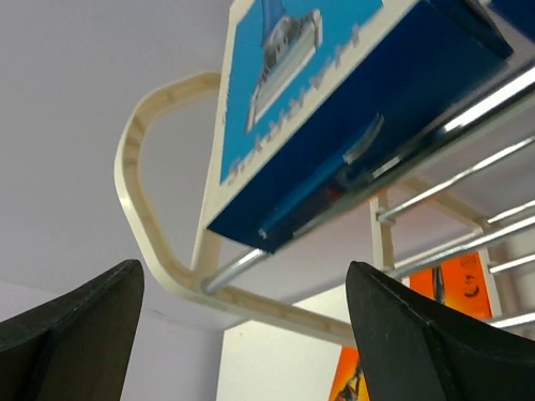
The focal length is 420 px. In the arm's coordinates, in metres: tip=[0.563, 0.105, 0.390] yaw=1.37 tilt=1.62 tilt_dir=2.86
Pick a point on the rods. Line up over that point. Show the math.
Rods: pixel (504, 94)
Going straight down, the gripper lands at: (236, 262)
Error right in the image ≈ 0.090 m
Error up in the image ≈ 0.008 m
Image right, in the arm's axes = (cos(yaw), sin(yaw)) = (cos(1.37), sin(1.37)) = (0.199, 0.980)
Image up, in the arm's axes = (-sin(yaw), cos(yaw)) = (-0.980, 0.199)
Move = error right × image right + error up × image up = 0.090 × (0.199, 0.980) + 0.008 × (-0.980, 0.199) = (0.010, 0.090) m
Target = tip + move = (0.563, 0.105) + (0.010, 0.090) = (0.573, 0.195) m
Distance to move = √(0.010² + 0.090²) = 0.091 m
Lined up to begin with (within 0.02 m)? 0.091 ≥ 0.02, so no
